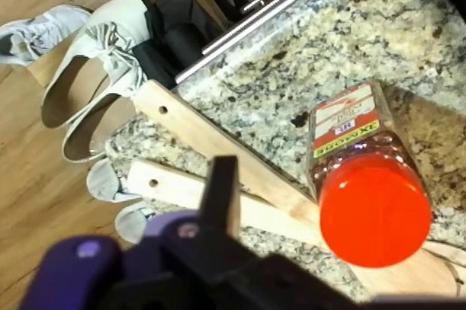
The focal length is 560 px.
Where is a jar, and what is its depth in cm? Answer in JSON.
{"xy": [365, 180], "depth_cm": 27.1}
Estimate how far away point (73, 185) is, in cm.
138.9
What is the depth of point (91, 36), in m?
0.762
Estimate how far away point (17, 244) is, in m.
1.457
